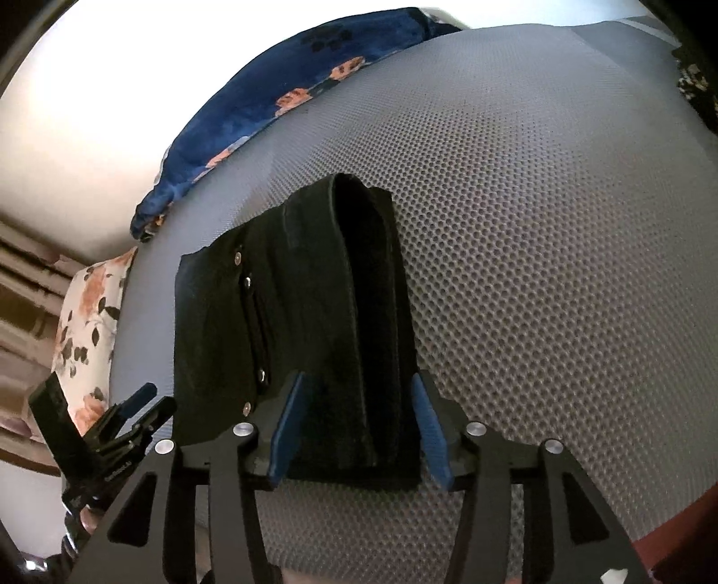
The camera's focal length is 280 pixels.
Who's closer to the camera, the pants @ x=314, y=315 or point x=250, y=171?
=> pants @ x=314, y=315
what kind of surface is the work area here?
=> It's a grey textured cover with a small repeating dotted pattern, probably on a bed.
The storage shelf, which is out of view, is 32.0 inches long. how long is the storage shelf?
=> 32.0 inches
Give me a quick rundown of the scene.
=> A folded black garment with metal buttons lies on a grey textured cover, with the gripper's blue-padded fingers in front of it. A dark blue fabric item with orange floral trim is at the far edge, and a cream floral cushion or cloth is off to the left. Another black gripper-like device shows at the lower left.
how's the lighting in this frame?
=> Dim and uneven, brighter at the wall
